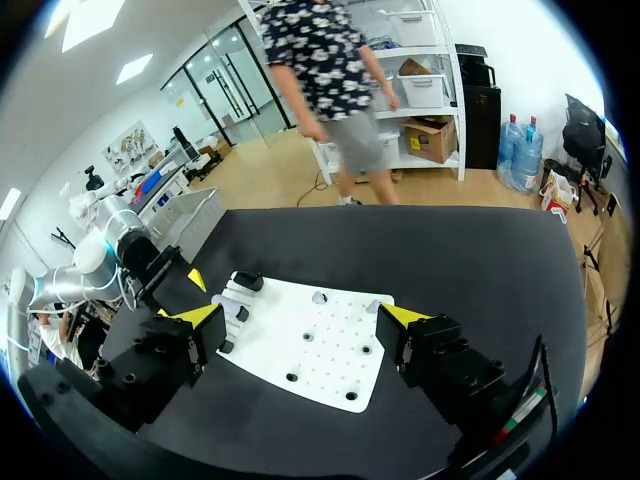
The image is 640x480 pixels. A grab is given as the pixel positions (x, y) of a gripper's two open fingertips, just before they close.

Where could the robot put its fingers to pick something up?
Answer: [[242, 297], [264, 274]]

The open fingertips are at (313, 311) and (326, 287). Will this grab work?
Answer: Yes

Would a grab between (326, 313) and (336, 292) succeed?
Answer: No

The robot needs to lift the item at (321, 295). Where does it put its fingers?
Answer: [[314, 309], [324, 289]]

